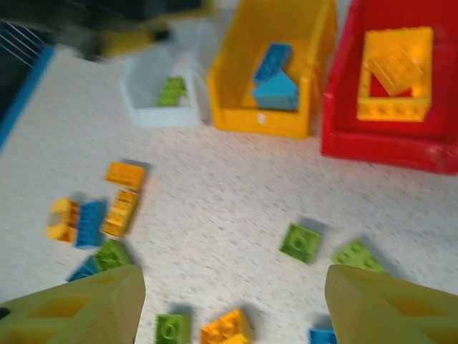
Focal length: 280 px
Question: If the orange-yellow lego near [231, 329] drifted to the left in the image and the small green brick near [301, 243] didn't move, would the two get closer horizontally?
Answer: no

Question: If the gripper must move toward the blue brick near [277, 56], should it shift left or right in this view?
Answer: right

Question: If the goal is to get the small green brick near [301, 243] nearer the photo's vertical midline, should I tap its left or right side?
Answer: right

